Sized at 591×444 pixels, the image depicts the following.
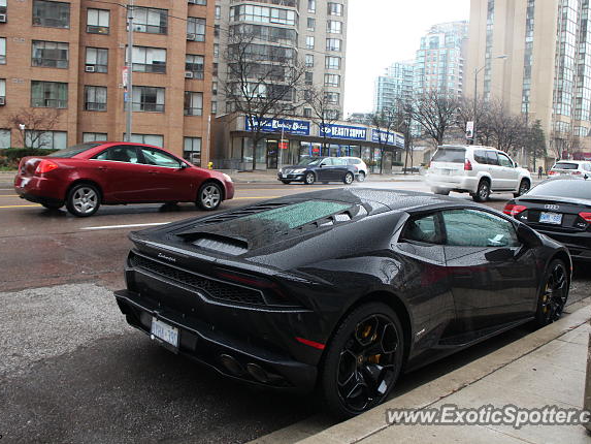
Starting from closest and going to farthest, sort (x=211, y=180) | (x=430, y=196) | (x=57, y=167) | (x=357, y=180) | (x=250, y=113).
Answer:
(x=430, y=196), (x=57, y=167), (x=211, y=180), (x=357, y=180), (x=250, y=113)

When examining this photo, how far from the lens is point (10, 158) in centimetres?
3279

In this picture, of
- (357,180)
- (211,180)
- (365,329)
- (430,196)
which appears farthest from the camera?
(357,180)

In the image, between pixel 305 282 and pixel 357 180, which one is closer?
pixel 305 282

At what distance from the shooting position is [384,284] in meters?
3.60

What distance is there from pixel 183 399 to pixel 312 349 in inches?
45.4

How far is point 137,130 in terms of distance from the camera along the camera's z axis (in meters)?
45.4

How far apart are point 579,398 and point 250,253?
235cm

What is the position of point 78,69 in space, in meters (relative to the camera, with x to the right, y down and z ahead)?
(-17.09, -12.01, 44.93)

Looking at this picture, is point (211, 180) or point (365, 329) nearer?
point (365, 329)

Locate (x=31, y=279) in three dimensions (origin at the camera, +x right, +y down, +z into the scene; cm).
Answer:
(-311, 68, 672)

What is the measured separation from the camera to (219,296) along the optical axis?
3.51 m

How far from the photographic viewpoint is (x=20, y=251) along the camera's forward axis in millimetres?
8227

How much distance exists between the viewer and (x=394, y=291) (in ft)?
12.1

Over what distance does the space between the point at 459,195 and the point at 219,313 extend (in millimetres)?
21473

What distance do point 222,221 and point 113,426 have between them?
1.69m

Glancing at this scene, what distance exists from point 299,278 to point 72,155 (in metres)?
9.77

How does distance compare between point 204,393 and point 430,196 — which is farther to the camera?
point 430,196

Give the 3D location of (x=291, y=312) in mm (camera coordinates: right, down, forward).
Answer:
(-23, 519, 3249)

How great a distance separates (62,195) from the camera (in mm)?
11459

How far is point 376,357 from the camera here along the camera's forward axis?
368cm

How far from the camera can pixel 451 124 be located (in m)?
63.8

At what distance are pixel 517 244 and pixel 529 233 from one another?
26 cm
